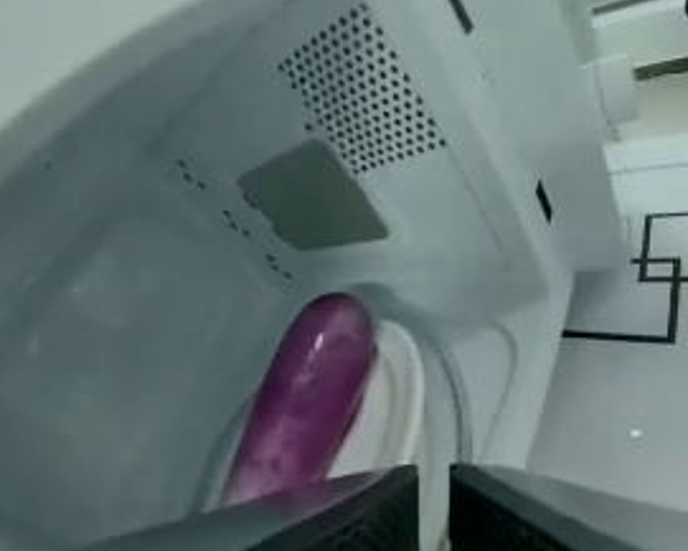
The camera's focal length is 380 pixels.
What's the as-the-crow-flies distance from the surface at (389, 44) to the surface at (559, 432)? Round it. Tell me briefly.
Around 19 cm.
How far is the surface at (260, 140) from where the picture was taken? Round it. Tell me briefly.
About 20 cm.
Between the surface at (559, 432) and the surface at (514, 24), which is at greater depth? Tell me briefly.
The surface at (559, 432), I'd say.
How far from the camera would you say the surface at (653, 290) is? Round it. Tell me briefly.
Approximately 17 cm.
